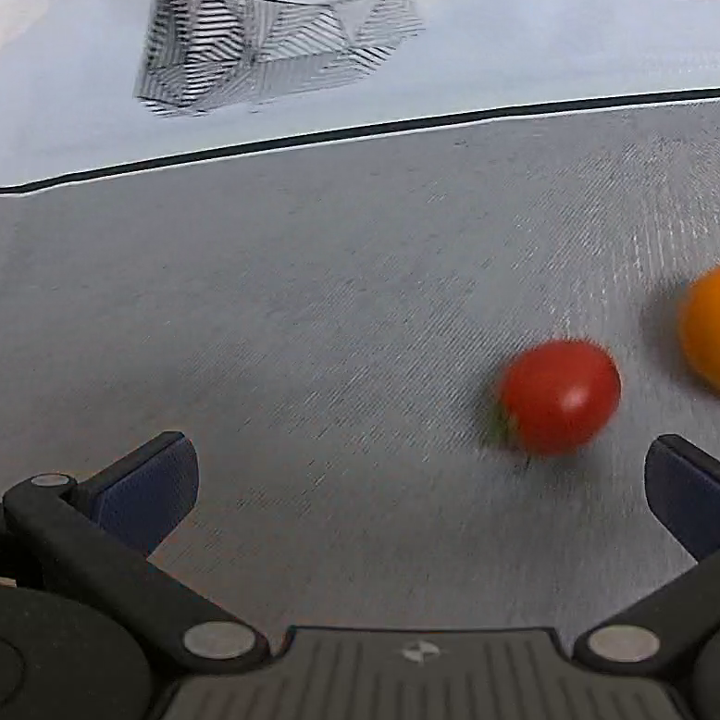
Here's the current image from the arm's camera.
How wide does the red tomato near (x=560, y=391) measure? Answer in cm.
I'd put it at 3 cm.

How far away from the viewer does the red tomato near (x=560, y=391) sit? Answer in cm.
It's roughly 17 cm from the lens.

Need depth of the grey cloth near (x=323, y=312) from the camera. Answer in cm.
I'd say 21 cm.

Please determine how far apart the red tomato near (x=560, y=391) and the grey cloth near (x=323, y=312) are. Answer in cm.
It's about 8 cm.

